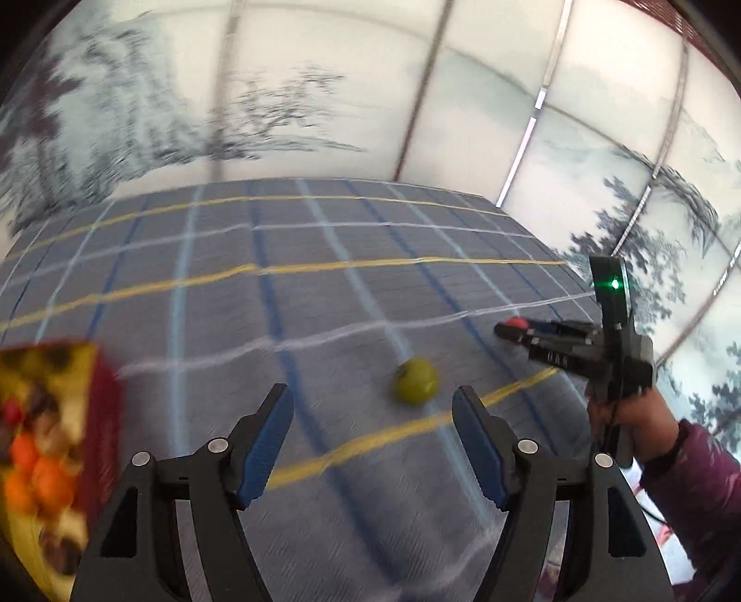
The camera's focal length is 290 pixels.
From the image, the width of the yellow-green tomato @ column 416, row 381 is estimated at 3.7 cm.
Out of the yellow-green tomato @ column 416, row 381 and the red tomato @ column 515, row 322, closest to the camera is the yellow-green tomato.
